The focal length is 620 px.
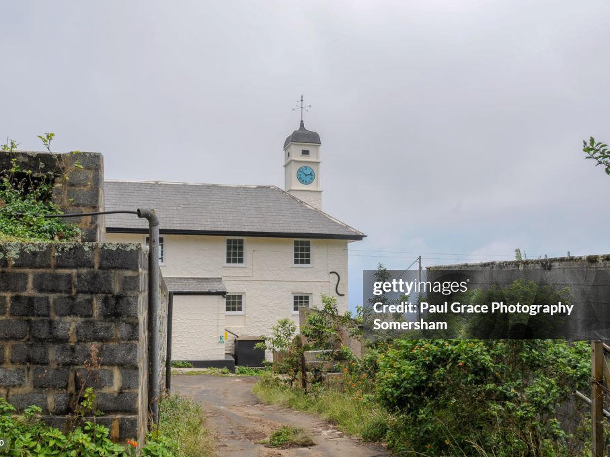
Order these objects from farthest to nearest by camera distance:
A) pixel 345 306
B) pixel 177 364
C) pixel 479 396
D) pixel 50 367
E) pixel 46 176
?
pixel 345 306 > pixel 177 364 > pixel 46 176 > pixel 479 396 > pixel 50 367

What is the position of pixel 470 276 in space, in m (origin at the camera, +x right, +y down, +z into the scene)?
(2.67, 0.78, 10.09)

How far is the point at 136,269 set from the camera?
627cm

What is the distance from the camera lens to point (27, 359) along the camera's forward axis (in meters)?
6.06

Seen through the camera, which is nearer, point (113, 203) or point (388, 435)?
point (388, 435)

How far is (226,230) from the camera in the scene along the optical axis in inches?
1049

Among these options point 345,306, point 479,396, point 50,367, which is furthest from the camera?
point 345,306

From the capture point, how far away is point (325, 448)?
8.51 meters

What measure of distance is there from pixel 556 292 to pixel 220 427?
18.8 feet

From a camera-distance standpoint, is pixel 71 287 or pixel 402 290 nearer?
pixel 71 287

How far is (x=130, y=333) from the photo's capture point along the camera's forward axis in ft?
20.3

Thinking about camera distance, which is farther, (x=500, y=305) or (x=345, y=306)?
(x=345, y=306)

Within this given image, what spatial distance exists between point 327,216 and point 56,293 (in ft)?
78.6

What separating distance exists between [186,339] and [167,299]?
13349 mm

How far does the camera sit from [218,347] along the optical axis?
24437 millimetres

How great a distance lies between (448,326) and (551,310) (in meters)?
1.37

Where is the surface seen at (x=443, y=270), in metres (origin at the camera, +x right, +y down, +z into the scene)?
(2.37, 0.72, 10.72)

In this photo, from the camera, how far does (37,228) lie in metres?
8.13

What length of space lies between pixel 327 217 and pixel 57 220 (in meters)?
21.5

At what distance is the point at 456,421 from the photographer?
24.5ft

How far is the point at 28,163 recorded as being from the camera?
9.00 meters

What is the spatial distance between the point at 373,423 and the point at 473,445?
221 cm

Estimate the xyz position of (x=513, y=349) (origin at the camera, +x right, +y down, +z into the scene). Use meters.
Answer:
(2.34, 1.37, 7.04)
